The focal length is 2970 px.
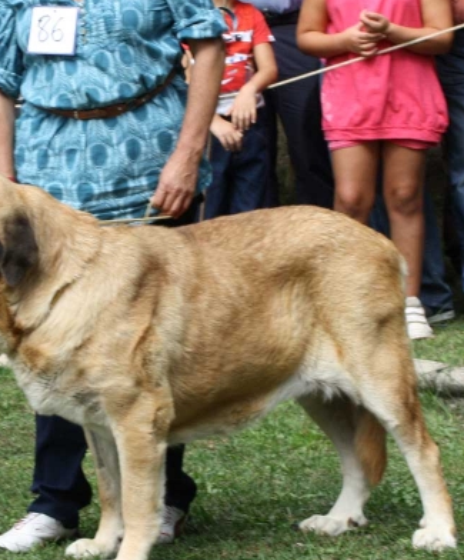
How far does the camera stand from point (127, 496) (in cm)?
964

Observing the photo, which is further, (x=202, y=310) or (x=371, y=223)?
(x=371, y=223)

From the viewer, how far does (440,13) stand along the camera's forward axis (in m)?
15.2

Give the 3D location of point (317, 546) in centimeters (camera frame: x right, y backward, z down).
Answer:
(30, -1032, 92)

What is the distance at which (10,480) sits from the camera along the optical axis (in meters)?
12.2

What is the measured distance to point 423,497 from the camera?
1030 centimetres

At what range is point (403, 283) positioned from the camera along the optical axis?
10468 millimetres

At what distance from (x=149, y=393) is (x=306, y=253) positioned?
91 centimetres

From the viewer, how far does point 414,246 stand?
15648 millimetres

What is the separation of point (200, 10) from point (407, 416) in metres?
1.57

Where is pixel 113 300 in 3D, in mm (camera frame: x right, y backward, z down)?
(-381, -9534, 67)

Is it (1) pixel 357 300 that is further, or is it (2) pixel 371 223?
(2) pixel 371 223

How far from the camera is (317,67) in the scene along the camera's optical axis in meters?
16.3

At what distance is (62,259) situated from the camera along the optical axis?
31.3ft

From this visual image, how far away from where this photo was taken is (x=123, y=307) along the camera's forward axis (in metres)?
9.54

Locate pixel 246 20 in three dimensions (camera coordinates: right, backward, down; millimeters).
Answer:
(77, -15989, -1398)

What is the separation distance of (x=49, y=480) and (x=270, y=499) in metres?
1.27

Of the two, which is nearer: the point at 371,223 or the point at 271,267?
the point at 271,267

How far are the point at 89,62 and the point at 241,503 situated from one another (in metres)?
2.20

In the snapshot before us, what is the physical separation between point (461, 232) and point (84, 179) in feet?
20.6

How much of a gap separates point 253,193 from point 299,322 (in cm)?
636
